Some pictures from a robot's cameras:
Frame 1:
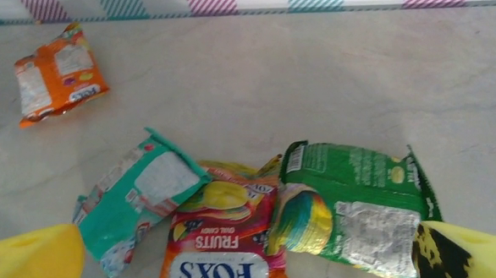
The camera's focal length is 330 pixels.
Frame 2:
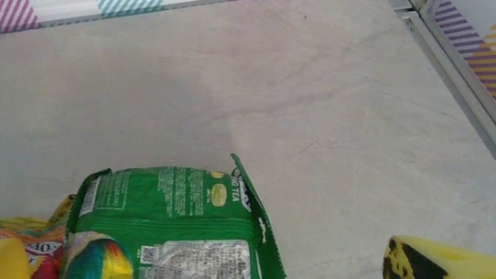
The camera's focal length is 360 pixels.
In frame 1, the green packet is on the right.
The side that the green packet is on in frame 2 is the left.
